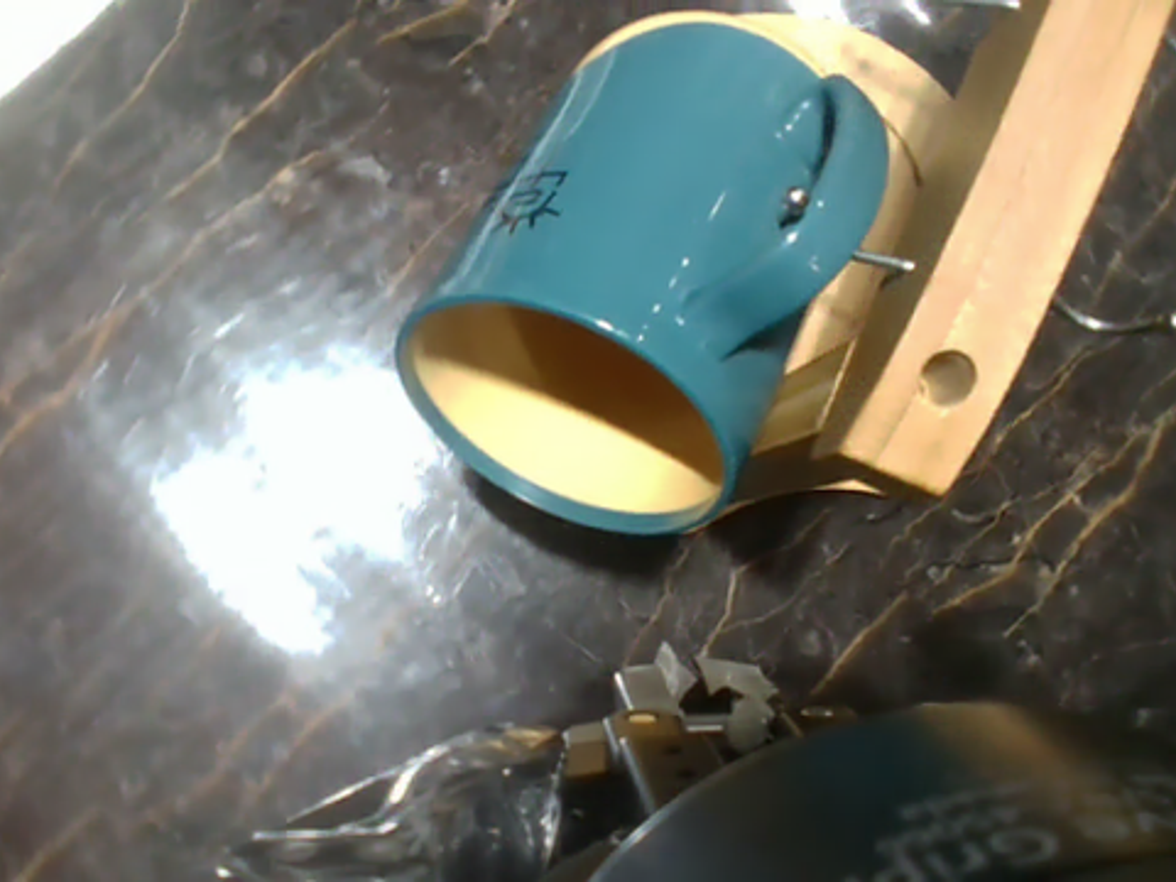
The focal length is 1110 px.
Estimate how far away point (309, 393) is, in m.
0.402
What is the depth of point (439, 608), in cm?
39.7
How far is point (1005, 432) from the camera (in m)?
0.416
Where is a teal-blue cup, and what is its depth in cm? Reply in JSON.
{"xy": [674, 219], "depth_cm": 22.4}
